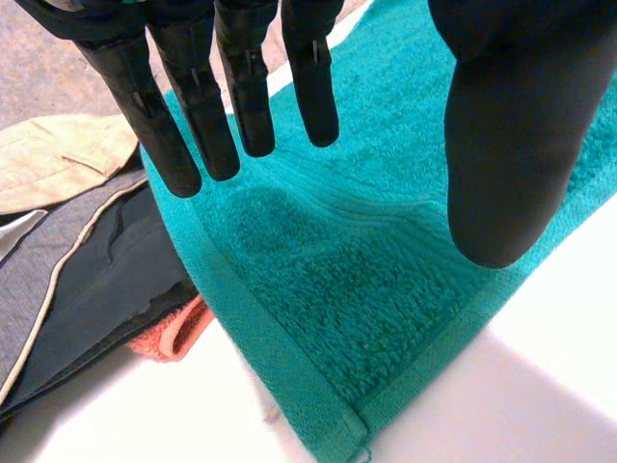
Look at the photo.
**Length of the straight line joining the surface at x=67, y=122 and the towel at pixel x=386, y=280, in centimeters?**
Estimated: 30.8 cm.

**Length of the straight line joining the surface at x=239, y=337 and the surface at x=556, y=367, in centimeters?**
Estimated: 12.4 cm.

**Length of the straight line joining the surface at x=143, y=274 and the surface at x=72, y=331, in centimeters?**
Estimated: 4.2 cm.

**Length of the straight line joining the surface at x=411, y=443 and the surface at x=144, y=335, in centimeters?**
Estimated: 13.1 cm.

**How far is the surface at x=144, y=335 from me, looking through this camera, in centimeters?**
Looks like 18.5 cm.

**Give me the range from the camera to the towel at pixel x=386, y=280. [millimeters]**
I'd estimate 174 mm.

